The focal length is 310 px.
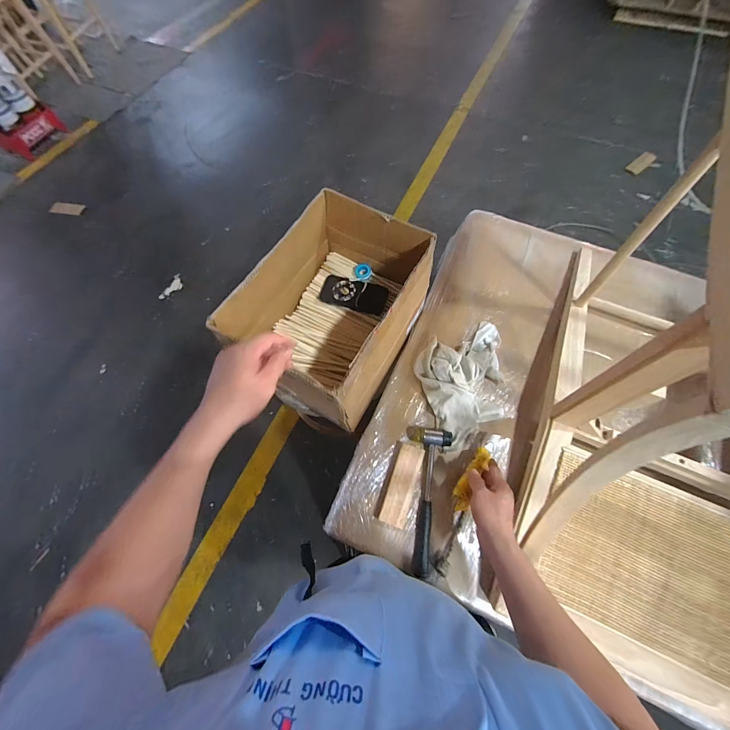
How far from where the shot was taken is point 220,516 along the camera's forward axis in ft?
4.421

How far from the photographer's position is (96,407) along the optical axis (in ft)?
5.078

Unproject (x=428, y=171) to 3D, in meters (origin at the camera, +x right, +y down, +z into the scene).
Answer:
(0.461, -1.393, 2.247)

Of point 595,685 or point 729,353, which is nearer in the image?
point 729,353

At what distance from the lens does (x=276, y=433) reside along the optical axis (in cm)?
146.6

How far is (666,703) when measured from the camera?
1.742ft

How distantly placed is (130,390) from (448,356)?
5.457 feet

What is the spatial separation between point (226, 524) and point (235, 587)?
0.774ft

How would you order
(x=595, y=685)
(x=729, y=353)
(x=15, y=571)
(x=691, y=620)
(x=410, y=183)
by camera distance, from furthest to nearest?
(x=410, y=183) → (x=15, y=571) → (x=691, y=620) → (x=595, y=685) → (x=729, y=353)

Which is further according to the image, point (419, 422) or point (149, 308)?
point (149, 308)

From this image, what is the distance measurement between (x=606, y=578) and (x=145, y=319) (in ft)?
7.114

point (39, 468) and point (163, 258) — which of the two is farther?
point (163, 258)

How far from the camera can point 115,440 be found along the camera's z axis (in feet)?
4.992

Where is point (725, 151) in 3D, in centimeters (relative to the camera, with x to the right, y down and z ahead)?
(46.1, -27.3, 39.8)

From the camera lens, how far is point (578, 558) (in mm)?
582

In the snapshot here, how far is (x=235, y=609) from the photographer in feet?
3.942

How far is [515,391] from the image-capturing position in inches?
29.65

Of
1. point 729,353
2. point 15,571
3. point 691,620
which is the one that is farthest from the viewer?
point 15,571

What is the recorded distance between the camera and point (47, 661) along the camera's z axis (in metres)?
0.231

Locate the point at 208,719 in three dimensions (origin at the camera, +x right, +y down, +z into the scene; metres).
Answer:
(-0.092, 0.210, 0.184)

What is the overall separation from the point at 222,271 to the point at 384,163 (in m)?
1.414

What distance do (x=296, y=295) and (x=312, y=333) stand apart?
120 mm

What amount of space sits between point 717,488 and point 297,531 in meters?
1.264
